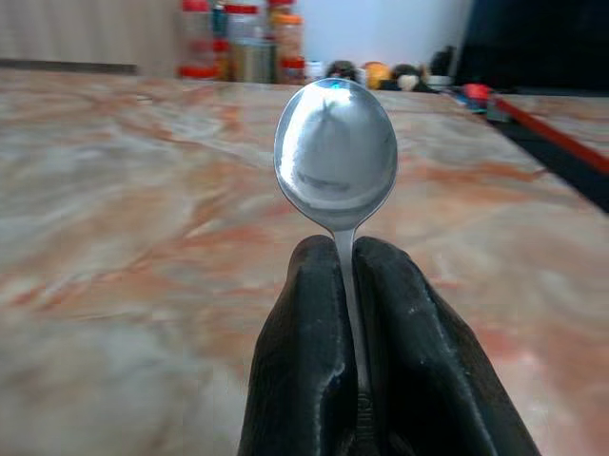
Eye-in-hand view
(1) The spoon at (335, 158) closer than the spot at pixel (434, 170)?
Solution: yep
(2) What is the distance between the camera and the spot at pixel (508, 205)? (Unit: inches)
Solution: 13.9
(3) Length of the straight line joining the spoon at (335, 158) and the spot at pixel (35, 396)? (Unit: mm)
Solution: 166
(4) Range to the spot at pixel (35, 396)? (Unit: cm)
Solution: 16.8
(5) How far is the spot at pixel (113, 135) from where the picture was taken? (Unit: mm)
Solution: 457
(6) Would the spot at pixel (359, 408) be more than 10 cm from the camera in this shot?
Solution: nope
